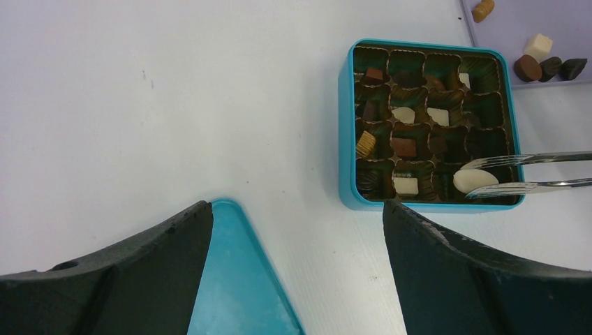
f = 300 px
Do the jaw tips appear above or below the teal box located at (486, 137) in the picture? below
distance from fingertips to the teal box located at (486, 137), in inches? 11.4
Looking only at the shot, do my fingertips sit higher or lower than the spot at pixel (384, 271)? higher
